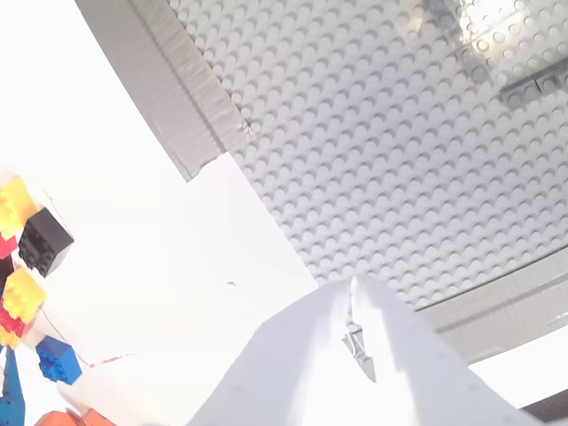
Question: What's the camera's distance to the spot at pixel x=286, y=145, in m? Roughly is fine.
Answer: 0.21 m.

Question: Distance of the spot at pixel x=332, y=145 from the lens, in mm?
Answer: 209 mm.

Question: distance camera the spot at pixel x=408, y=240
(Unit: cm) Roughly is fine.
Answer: 22 cm.

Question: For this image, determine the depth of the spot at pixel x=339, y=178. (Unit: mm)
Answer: 216 mm.

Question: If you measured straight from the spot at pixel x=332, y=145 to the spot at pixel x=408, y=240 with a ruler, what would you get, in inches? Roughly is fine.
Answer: 2 in.

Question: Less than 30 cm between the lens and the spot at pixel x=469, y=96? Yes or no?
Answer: Yes.

